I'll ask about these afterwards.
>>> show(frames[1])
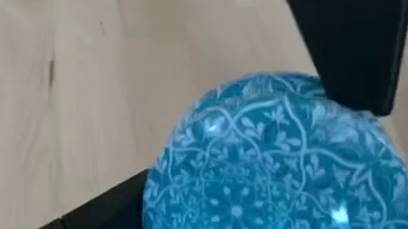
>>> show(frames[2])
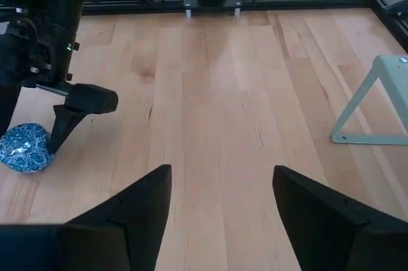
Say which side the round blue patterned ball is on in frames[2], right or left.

Left

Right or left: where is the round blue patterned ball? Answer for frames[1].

Right

